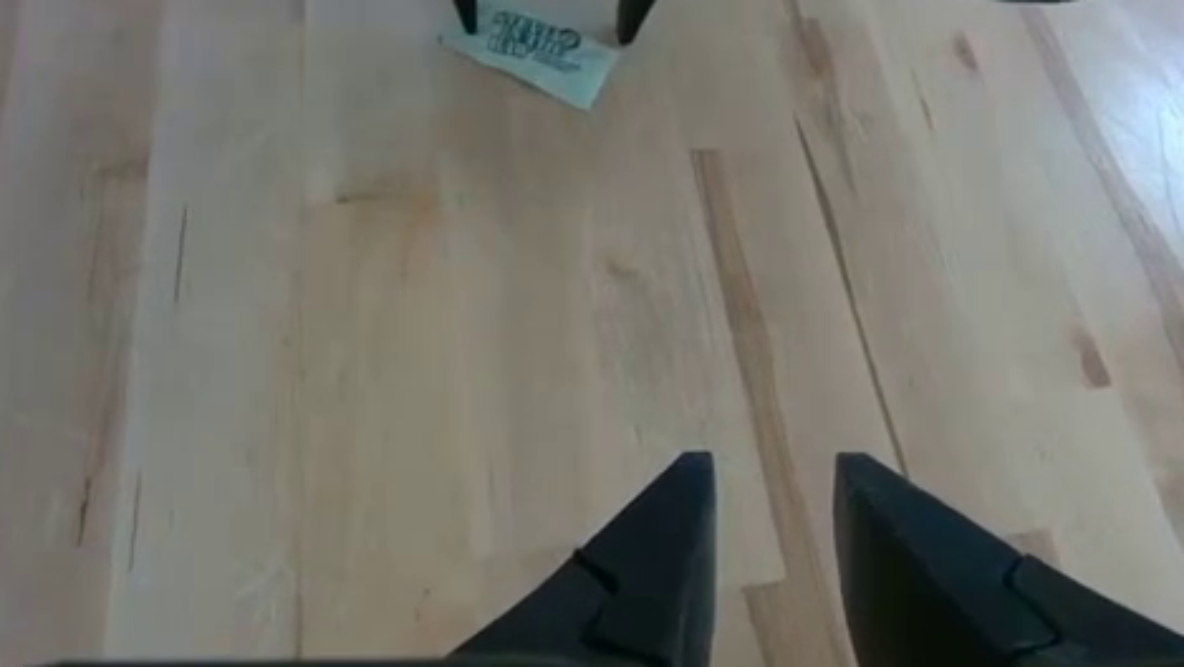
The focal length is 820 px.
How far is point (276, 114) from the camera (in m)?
0.276
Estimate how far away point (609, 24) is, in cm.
31.7
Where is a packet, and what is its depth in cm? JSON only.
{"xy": [531, 44], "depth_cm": 30.5}
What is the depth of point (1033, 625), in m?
0.063
